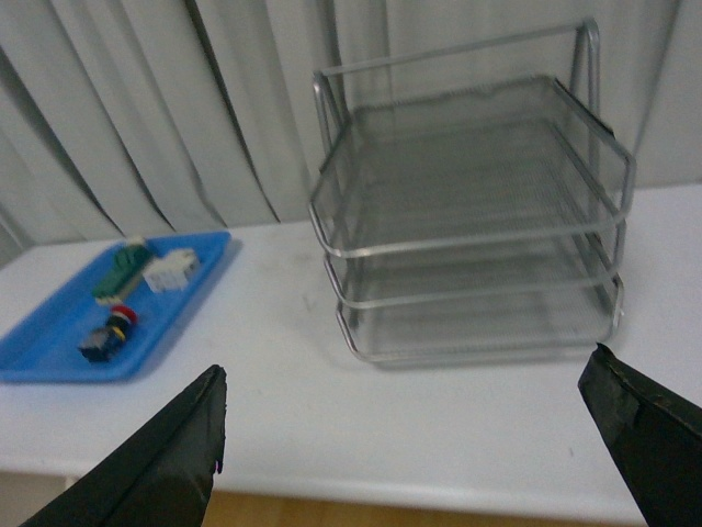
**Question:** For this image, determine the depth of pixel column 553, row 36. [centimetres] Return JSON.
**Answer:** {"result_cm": 54.5}

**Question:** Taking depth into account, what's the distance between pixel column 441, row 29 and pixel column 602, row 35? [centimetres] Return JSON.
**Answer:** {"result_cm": 19.7}

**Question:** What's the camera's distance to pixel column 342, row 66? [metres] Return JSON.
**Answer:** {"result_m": 0.551}

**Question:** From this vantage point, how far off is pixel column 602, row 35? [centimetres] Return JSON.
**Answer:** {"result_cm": 53.5}

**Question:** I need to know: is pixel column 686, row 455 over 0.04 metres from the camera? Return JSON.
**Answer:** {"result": true}

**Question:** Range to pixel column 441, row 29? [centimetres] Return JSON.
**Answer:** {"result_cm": 55.9}

